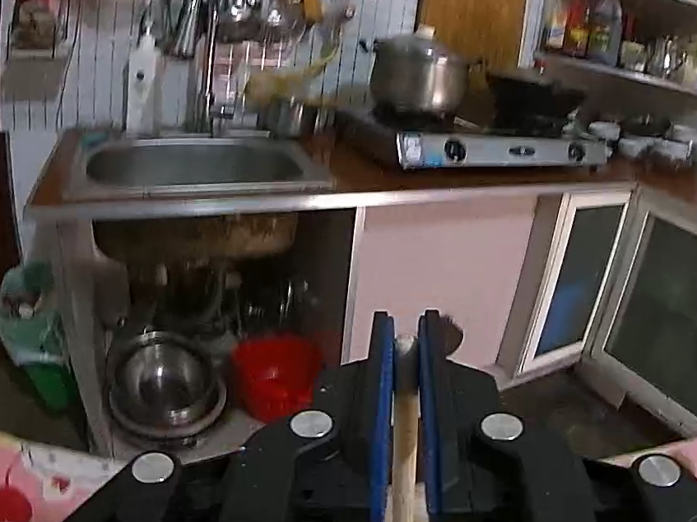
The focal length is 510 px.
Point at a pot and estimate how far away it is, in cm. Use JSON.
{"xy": [415, 74], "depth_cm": 115.1}
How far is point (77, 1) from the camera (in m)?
1.015
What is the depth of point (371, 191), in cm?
96.1
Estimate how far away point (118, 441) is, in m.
0.891
